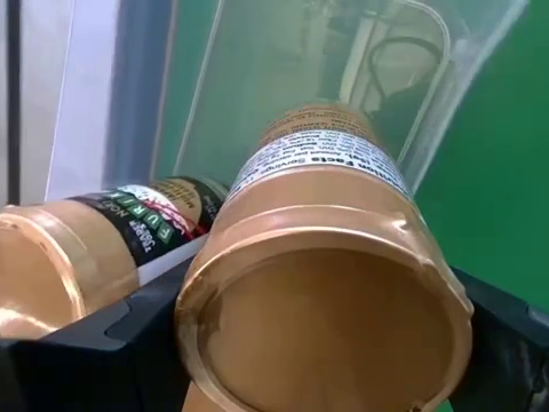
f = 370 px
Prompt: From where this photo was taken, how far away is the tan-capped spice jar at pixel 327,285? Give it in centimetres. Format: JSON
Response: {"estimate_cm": 6.8}

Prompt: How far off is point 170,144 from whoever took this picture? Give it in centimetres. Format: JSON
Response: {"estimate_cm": 22.2}

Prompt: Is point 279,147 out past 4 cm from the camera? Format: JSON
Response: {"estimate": true}

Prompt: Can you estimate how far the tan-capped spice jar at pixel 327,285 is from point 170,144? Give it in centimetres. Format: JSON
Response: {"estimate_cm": 17.7}

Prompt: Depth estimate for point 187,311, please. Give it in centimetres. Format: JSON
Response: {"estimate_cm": 7.4}

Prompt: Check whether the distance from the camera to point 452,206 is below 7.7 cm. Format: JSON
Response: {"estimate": false}

